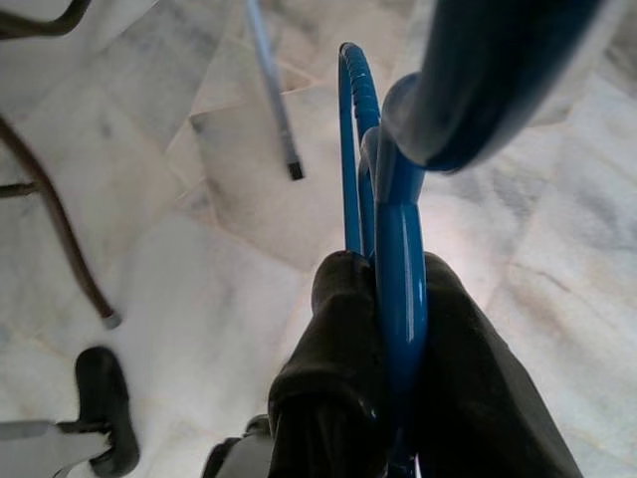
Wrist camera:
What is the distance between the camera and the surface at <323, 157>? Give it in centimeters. Close to 68.2 cm.
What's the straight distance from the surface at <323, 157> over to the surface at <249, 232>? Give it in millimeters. 178 mm or so.
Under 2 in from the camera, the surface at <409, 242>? No
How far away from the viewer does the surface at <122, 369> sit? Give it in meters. 0.635 m or so.
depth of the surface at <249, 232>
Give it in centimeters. Somewhere near 66.5 cm.
